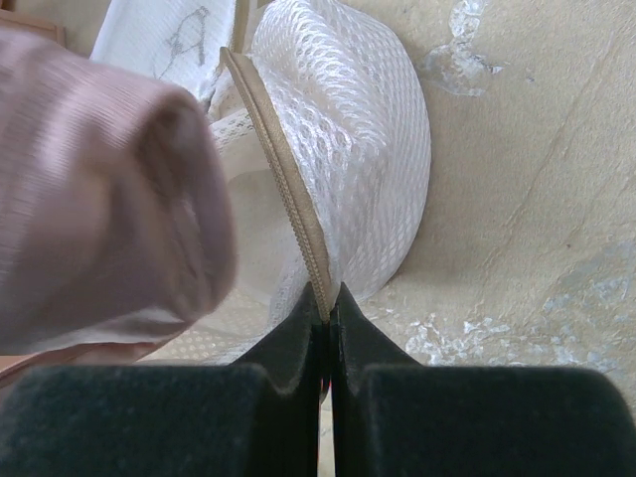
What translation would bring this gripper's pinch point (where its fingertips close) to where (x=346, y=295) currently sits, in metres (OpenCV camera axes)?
(0.005, -0.001, -0.024)

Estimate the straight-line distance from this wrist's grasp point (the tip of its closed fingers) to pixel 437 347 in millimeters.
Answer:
80

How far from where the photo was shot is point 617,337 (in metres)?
0.15

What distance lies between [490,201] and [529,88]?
0.05 m

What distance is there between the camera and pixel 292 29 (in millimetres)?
161

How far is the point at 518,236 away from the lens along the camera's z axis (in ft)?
0.56

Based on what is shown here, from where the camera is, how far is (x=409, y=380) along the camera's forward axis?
0.03 metres

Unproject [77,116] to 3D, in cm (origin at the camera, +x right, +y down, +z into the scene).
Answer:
(-5.7, -2.9, 10.2)

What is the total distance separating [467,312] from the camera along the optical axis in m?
0.19

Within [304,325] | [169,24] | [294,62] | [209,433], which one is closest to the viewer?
[209,433]

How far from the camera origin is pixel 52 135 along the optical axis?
101mm

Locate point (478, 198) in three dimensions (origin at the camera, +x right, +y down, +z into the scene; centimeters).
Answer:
(6.8, -1.7, 18.0)

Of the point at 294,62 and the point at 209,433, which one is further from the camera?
the point at 294,62

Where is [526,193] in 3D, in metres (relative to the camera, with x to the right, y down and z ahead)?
(0.083, -0.018, 0.168)

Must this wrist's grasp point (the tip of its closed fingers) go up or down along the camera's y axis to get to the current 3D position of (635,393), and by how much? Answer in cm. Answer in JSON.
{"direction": "down", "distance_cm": 4.0}

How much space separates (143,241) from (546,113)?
0.490 feet

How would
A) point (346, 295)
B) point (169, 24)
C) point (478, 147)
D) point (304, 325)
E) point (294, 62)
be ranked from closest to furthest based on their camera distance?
point (304, 325)
point (346, 295)
point (294, 62)
point (478, 147)
point (169, 24)

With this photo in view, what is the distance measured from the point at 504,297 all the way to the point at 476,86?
3.49 inches

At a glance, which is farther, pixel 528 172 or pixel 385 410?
pixel 528 172

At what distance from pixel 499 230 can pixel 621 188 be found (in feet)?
0.15

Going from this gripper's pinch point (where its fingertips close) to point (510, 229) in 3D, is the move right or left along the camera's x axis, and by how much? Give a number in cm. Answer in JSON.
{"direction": "right", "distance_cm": 7.6}

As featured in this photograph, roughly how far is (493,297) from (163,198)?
13.8cm

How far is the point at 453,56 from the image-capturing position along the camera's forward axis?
0.586 feet

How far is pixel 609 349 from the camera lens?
0.516 feet

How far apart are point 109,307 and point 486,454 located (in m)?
0.11

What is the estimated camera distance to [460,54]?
17.7 centimetres

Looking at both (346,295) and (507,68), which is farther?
(507,68)
